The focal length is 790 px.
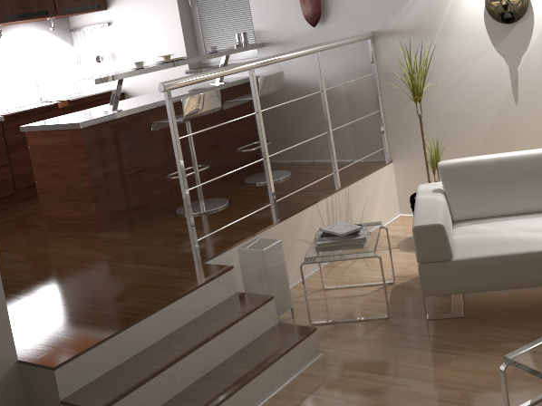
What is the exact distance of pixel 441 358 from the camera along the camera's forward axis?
13.1 ft

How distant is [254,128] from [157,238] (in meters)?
1.99

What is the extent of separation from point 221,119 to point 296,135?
2.23 feet

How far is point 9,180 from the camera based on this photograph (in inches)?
277

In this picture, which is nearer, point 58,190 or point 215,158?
point 58,190

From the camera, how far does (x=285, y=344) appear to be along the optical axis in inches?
161

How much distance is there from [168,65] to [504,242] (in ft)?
9.47

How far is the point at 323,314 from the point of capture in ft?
15.7

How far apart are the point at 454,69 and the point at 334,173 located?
1188 mm

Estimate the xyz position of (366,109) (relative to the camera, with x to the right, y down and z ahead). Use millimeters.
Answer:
(771, -753, 6339)

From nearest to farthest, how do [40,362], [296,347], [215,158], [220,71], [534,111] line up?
[40,362] < [296,347] < [220,71] < [534,111] < [215,158]

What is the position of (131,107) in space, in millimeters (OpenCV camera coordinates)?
(-1035, -713, 5927)

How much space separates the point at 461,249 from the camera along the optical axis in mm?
4256

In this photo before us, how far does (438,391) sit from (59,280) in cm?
229

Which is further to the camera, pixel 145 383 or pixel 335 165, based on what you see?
pixel 335 165

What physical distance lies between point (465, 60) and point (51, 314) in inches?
132

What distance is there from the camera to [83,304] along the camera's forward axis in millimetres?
4296

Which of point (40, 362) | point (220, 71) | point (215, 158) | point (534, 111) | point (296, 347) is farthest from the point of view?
point (215, 158)

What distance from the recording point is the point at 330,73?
6447 mm

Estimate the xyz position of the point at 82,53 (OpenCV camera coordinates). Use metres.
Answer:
(-1.93, -1.54, 8.12)

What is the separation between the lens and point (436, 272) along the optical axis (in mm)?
4198

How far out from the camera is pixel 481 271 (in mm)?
4142

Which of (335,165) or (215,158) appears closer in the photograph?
(335,165)
